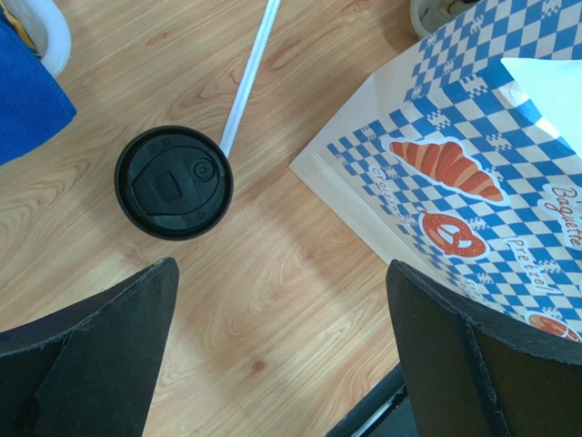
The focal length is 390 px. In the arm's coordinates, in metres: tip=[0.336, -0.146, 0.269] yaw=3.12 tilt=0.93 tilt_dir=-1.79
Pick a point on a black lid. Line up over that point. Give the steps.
Black lid: pixel (175, 173)
Spot straight below the gripper: (216, 247)
Gap right in the picture: about -0.042 m
Gap up in the picture: about 0.057 m
Picture right, in the arm's axes = (cos(yaw), sin(yaw)) = (cos(3.12), sin(3.12)) = (-1.000, 0.022)
Picture up, in the arm's axes = (-sin(yaw), cos(yaw)) = (-0.022, -1.000)
Move = gap right * picture right + gap up * picture up = -0.042 * (-1.000, 0.022) + 0.057 * (-0.022, -1.000) = (0.041, -0.058) m
Target = tip + move = (0.336, -0.146) + (0.041, -0.058) = (0.377, -0.204) m
Length of the move = sqrt(0.041^2 + (-0.058)^2) = 0.071 m
Lined up to begin with (within 0.02 m)? 0.071 >= 0.02, so no
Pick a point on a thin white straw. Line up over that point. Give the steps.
Thin white straw: pixel (263, 34)
Spot straight below the gripper: (216, 247)
Gap right in the picture: about 0.043 m
Gap up in the picture: about 0.226 m
Picture right, in the arm's axes = (cos(yaw), sin(yaw)) = (cos(3.12), sin(3.12)) = (-1.000, 0.022)
Picture up, in the arm's axes = (-sin(yaw), cos(yaw)) = (-0.022, -1.000)
Move = gap right * picture right + gap up * picture up = 0.043 * (-1.000, 0.022) + 0.226 * (-0.022, -1.000) = (-0.048, -0.225) m
Target = tip + move = (0.336, -0.146) + (-0.048, -0.225) = (0.288, -0.371) m
Length of the move = sqrt((-0.048)^2 + (-0.225)^2) = 0.230 m
Lined up to begin with (within 0.02 m)? 0.230 >= 0.02, so no
